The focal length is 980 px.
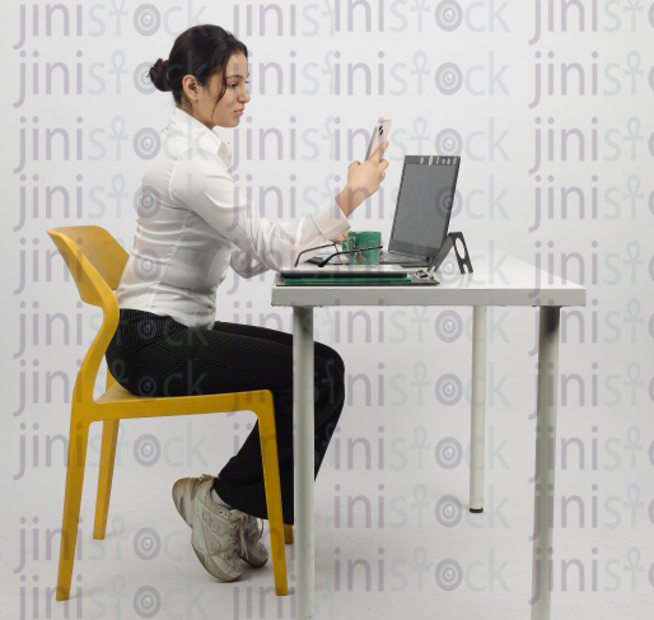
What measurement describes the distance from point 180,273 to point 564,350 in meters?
1.74

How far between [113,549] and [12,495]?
0.52 m

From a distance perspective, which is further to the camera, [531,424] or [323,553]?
[531,424]

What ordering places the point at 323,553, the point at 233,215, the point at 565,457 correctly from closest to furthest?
the point at 233,215 → the point at 323,553 → the point at 565,457

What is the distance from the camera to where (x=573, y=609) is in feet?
6.70

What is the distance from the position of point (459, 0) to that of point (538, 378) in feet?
6.16

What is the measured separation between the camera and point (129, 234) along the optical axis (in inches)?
129

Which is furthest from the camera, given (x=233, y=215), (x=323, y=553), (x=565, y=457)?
(x=565, y=457)

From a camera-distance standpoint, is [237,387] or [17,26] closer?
[237,387]

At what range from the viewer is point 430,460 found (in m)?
3.09

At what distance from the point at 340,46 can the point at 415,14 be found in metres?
0.28

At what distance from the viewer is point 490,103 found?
334 centimetres

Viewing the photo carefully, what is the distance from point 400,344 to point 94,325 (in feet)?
3.40

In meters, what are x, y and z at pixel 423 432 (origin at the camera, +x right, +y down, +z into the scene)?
(0.31, 0.40, 3.22)

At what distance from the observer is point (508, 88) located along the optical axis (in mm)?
3341

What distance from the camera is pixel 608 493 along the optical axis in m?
2.78

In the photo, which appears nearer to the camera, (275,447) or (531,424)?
(275,447)

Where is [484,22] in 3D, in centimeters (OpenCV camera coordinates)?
(53, -97, 331)

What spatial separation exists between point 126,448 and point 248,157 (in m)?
1.04

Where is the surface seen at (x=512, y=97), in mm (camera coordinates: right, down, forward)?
(631, -725, 3344)

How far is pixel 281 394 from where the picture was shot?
2.10 m

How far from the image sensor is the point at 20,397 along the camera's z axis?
3281mm

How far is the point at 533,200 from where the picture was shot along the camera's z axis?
3.38m
